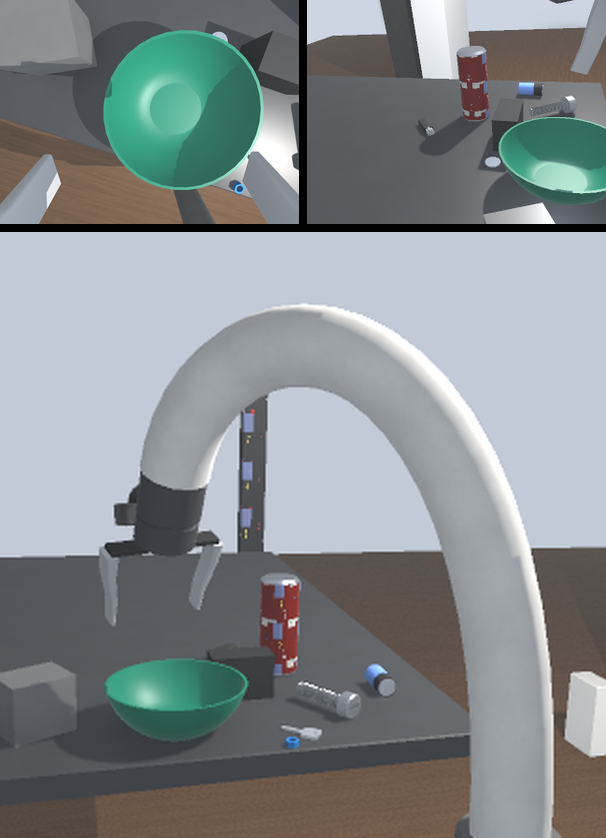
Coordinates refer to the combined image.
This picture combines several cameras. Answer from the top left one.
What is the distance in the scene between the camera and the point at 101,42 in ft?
0.725

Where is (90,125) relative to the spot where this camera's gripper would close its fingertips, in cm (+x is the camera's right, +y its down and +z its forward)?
(-7.6, -1.1, 14.2)

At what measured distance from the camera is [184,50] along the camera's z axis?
0.196m

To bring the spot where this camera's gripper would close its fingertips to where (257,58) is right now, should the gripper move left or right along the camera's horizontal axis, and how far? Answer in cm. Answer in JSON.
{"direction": "right", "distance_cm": 10.7}

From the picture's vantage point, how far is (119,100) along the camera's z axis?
19.8 cm

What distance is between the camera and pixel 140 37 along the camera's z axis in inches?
8.73

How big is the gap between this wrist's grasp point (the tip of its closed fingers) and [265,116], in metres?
0.212

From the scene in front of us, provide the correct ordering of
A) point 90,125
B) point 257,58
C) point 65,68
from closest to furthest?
point 257,58 < point 65,68 < point 90,125

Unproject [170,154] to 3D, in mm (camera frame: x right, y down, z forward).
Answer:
(26, 52, 223)

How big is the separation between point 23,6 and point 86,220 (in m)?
1.197

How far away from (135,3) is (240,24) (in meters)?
0.131

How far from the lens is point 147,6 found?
21.8 centimetres

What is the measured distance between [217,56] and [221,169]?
0.394 ft

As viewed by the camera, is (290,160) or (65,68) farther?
(290,160)

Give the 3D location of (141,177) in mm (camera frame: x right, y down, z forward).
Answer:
(-8, 67, 186)

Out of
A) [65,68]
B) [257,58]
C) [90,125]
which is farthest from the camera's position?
[90,125]

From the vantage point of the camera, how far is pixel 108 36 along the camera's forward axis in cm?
22.0

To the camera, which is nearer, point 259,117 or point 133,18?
point 259,117

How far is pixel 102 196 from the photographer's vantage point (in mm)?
1055

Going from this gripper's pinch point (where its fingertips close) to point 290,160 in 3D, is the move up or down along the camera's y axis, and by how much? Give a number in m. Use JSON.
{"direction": "down", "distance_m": 0.038}

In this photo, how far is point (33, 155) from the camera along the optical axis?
3.331ft

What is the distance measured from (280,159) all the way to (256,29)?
0.566 feet

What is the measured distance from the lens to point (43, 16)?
0.156m

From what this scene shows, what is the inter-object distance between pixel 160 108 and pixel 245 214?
1.206 m

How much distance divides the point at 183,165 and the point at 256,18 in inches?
7.87

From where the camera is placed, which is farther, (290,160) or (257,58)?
(290,160)

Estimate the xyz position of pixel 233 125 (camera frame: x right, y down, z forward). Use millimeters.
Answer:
(97, 15, 209)
